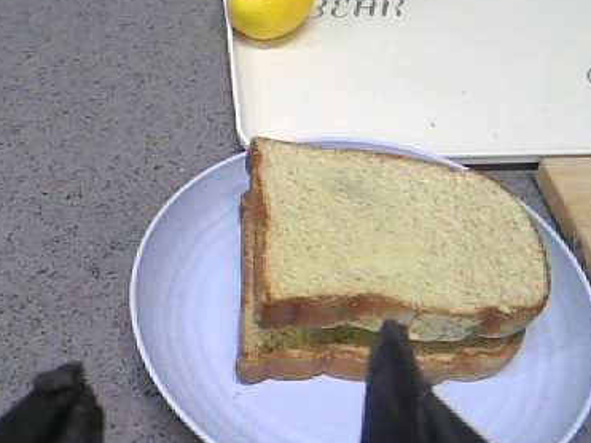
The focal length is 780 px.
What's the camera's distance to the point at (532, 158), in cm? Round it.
49 centimetres
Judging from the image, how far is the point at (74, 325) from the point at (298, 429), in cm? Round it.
12 centimetres
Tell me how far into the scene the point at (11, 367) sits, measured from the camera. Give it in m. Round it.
0.36 metres
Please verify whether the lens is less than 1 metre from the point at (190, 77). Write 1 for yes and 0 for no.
1
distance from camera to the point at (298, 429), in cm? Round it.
35 centimetres
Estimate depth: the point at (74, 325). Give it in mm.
384 millimetres
